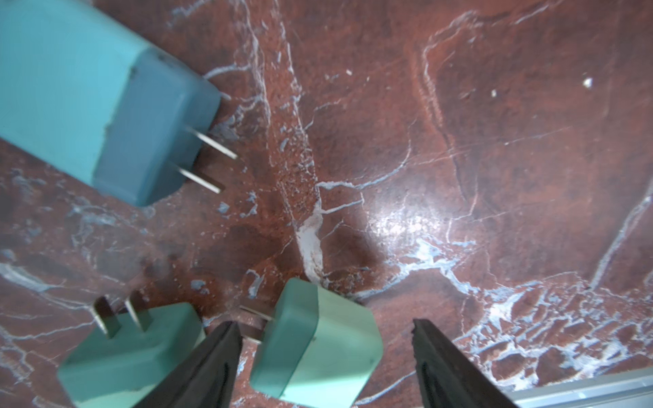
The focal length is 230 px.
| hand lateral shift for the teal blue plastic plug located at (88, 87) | 60mm to the left |
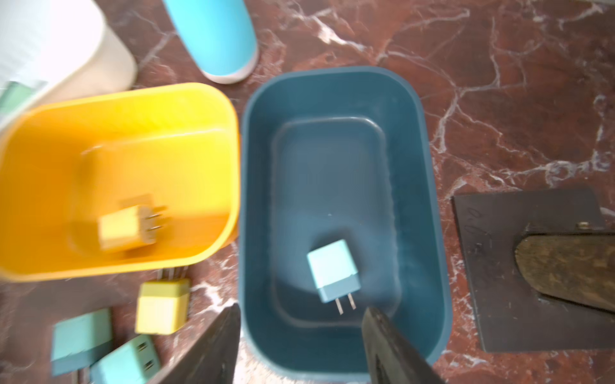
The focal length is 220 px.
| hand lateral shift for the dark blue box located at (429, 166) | 107mm to the right |
